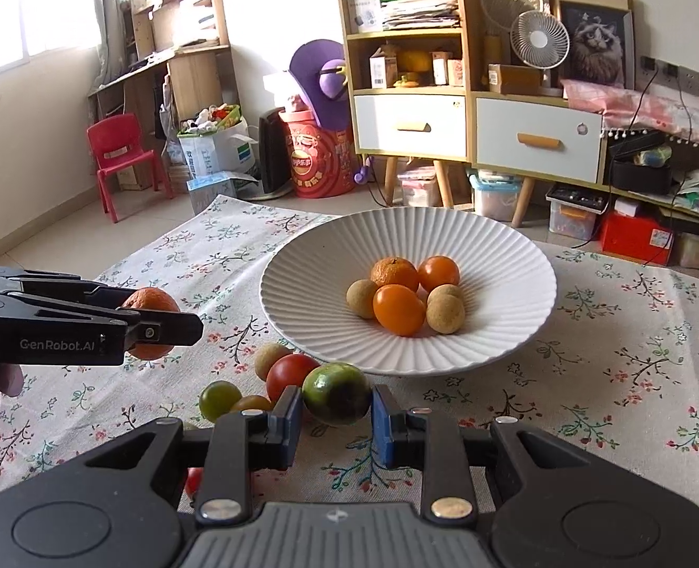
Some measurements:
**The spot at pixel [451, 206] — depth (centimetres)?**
119.3 centimetres

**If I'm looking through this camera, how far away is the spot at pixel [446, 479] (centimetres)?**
6.4 centimetres

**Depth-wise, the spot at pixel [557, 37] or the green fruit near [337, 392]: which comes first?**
The green fruit near [337, 392]

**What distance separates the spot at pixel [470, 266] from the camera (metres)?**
0.301 metres

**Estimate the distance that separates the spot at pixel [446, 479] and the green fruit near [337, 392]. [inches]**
3.0 inches

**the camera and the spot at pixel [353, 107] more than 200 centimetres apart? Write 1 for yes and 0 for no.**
0

